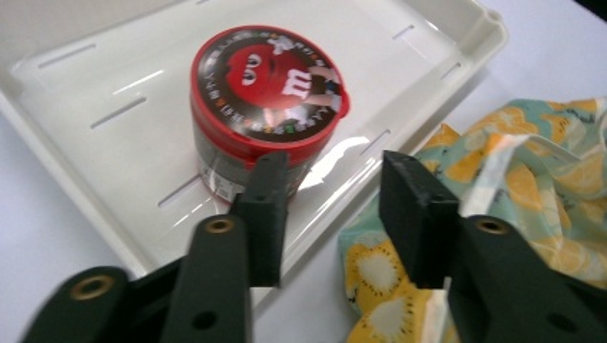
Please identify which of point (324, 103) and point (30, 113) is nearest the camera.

point (324, 103)

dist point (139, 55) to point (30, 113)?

2.9 in

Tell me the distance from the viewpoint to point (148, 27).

8.9 in

